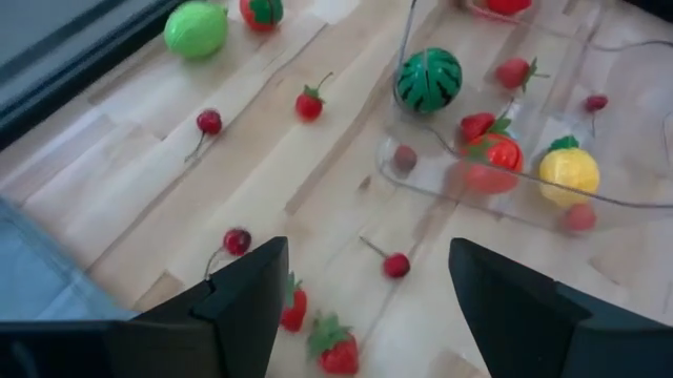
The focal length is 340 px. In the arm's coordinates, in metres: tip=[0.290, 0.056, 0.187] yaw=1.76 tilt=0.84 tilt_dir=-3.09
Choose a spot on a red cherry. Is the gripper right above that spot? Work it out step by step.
Red cherry: at (237, 240)
Spot straight below the gripper: (318, 320)
Offset right in the image ≈ -0.069 m
Offset up in the image ≈ 0.057 m
Image right, in the arm's axes = (cos(yaw), sin(yaw)) = (cos(1.76), sin(1.76)) = (-0.188, 0.982)
Image up, in the arm's axes = (-sin(yaw), cos(yaw)) = (-0.982, -0.188)
Move = offset right × image right + offset up × image up = -0.069 × (-0.188, 0.982) + 0.057 × (-0.982, -0.188) = (-0.043, -0.078) m
New position = tip + move = (0.290, 0.056) + (-0.043, -0.078) = (0.247, -0.022) m
Distance to move = √((-0.043)² + (-0.078)²) = 0.089 m
Lined up (within 0.02 m)? 0.089 ≥ 0.02, so no
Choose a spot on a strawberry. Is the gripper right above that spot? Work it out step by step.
Strawberry: at (332, 342)
Spot straight below the gripper: (318, 320)
Offset right in the image ≈ 0.010 m
Offset up in the image ≈ -0.017 m
Image right, in the arm's axes = (cos(yaw), sin(yaw)) = (cos(1.76), sin(1.76)) = (-0.188, 0.982)
Image up, in the arm's axes = (-sin(yaw), cos(yaw)) = (-0.982, -0.188)
Move = offset right × image right + offset up × image up = 0.010 × (-0.188, 0.982) + (-0.017) × (-0.982, -0.188) = (0.015, 0.013) m
New position = tip + move = (0.290, 0.056) + (0.015, 0.013) = (0.305, 0.069) m
Distance to move = √(0.015² + 0.013²) = 0.01985 m
Lined up (within 0.02 m)? 0.01985 < 0.02, so yes
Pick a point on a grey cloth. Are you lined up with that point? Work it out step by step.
Grey cloth: at (49, 292)
Spot straight below the gripper: (318, 320)
Offset right in the image ≈ -0.198 m
Offset up in the image ≈ 0.014 m
Image right, in the arm's axes = (cos(yaw), sin(yaw)) = (cos(1.76), sin(1.76)) = (-0.188, 0.982)
Image up, in the arm's axes = (-sin(yaw), cos(yaw)) = (-0.982, -0.188)
Move = offset right × image right + offset up × image up = -0.198 × (-0.188, 0.982) + 0.014 × (-0.982, -0.188) = (0.023, -0.197) m
New position = tip + move = (0.290, 0.056) + (0.023, -0.197) = (0.313, -0.141) m
Distance to move = √(0.023² + (-0.197)²) = 0.198 m
Lined up (within 0.02 m)? 0.198 ≥ 0.02, so no
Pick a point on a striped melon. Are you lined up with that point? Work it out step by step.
Striped melon: at (431, 72)
Spot straight below the gripper: (318, 320)
Offset right in the image ≈ 0.091 m
Offset up in the image ≈ 0.206 m
Image right, in the arm's axes = (cos(yaw), sin(yaw)) = (cos(1.76), sin(1.76)) = (-0.188, 0.982)
Image up, in the arm's axes = (-sin(yaw), cos(yaw)) = (-0.982, -0.188)
Move = offset right × image right + offset up × image up = 0.091 × (-0.188, 0.982) + 0.206 × (-0.982, -0.188) = (-0.219, 0.051) m
New position = tip + move = (0.290, 0.056) + (-0.219, 0.051) = (0.071, 0.107) m
Distance to move = √((-0.219)² + 0.051²) = 0.225 m
Lined up (within 0.02 m)? 0.225 ≥ 0.02, so no
